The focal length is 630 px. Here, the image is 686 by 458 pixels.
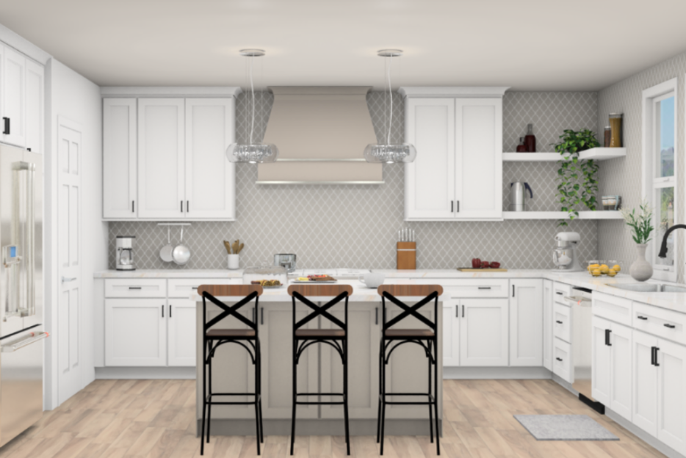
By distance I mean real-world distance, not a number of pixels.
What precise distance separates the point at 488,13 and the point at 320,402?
268 cm

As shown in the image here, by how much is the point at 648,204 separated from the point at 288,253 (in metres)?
3.30

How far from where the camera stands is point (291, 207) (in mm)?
6397

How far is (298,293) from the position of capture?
3793 mm

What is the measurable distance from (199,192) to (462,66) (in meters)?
2.69

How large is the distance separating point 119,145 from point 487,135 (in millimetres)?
3525

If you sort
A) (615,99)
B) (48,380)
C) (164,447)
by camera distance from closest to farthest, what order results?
(164,447)
(48,380)
(615,99)

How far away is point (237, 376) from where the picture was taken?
4.18 metres

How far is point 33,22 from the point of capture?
13.4 feet

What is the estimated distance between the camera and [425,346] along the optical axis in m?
4.01

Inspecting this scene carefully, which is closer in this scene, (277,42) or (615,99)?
(277,42)

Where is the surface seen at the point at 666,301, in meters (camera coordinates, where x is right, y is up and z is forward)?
(1.87, -0.42, 3.67)

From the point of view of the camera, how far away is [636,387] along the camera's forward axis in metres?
4.09

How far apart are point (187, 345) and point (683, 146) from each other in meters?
4.48

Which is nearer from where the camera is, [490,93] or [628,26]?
[628,26]

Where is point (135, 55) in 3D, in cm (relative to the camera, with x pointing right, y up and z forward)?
(-161, 134, 492)

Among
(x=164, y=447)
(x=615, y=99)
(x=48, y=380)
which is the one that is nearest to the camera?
(x=164, y=447)

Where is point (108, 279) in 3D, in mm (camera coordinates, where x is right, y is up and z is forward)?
(-2152, -462, 5805)

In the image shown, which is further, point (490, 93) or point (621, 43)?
point (490, 93)

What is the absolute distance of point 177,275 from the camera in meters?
5.83

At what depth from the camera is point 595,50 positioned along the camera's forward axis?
4821 mm

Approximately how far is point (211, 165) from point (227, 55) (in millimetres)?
1392

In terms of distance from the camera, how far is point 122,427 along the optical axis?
174 inches
